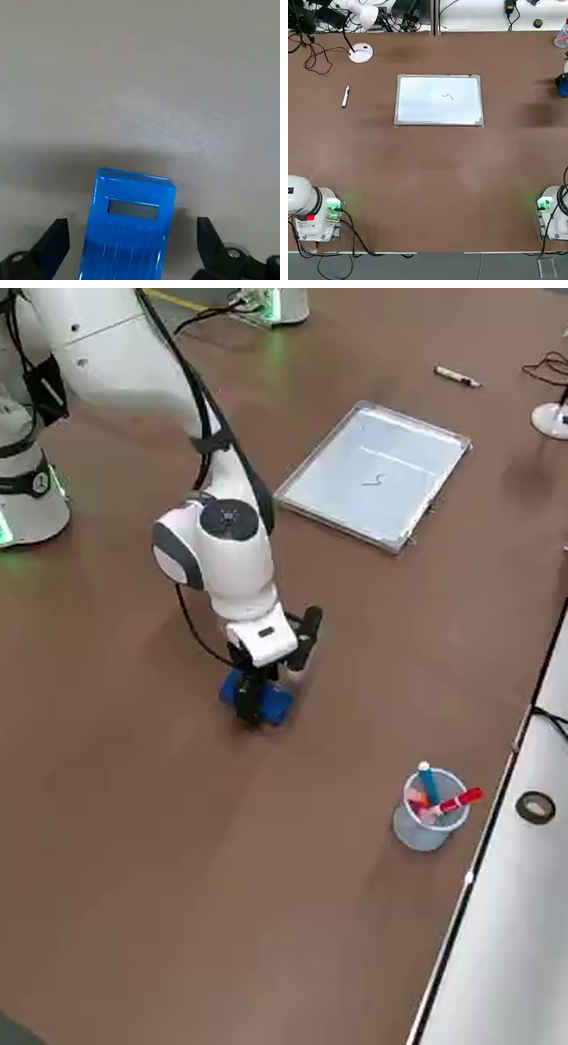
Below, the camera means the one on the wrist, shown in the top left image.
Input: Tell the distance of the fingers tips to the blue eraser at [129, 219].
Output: Looks like 1.9 centimetres.
